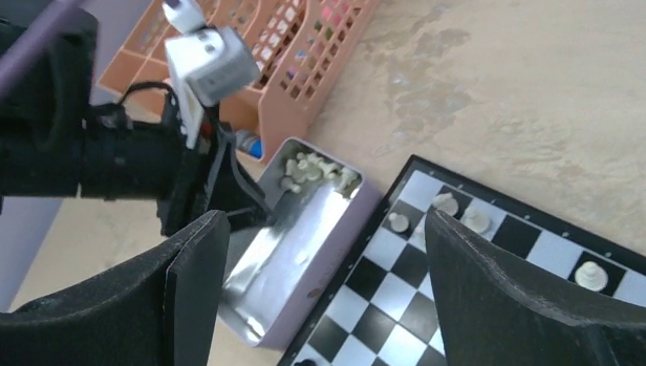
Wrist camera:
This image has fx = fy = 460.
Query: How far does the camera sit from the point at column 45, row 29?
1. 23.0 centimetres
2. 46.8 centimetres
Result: 1. 23.0 centimetres
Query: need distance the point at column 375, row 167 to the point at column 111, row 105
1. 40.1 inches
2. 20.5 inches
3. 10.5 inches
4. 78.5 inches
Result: 3. 10.5 inches
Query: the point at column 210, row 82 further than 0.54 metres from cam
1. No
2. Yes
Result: 1. No
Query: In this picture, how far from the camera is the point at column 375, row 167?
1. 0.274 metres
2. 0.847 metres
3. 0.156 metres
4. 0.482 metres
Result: 4. 0.482 metres
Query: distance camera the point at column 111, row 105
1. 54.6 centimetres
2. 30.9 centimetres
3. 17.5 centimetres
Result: 2. 30.9 centimetres
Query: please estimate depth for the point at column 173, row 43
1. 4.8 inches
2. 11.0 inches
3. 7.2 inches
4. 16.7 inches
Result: 2. 11.0 inches
